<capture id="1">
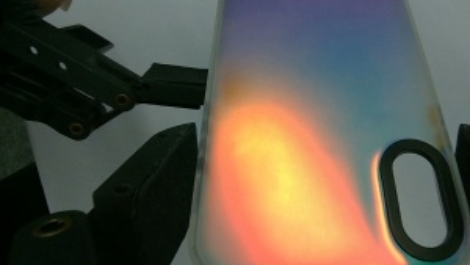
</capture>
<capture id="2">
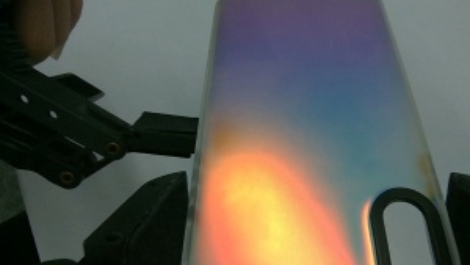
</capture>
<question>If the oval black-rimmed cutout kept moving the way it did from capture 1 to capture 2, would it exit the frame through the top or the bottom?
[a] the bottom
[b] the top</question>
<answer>a</answer>
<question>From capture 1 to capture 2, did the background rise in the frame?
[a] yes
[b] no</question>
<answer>b</answer>
